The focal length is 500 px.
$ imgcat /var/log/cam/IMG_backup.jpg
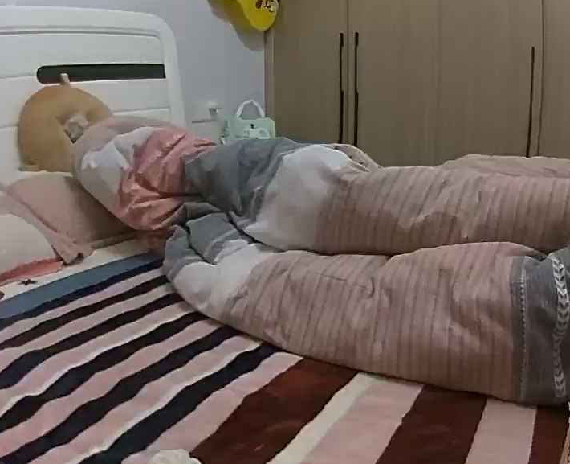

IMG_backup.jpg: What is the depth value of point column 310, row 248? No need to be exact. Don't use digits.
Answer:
Seventy centimetres
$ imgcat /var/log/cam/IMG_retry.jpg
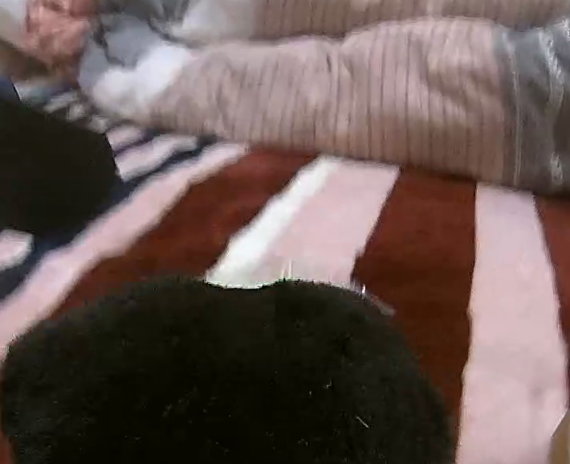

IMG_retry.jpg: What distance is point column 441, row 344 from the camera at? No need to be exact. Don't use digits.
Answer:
Twenty-five centimetres
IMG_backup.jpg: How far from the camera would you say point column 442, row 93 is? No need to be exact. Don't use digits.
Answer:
Two hundred one centimetres
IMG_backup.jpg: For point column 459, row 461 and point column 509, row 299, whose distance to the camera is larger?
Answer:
Point column 509, row 299
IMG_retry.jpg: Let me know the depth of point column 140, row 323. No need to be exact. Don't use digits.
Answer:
Nine centimetres
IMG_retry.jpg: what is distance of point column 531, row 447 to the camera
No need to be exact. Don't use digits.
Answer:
Nineteen centimetres
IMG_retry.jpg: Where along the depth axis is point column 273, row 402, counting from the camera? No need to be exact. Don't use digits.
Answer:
Eight centimetres
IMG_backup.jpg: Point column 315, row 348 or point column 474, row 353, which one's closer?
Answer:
Point column 474, row 353
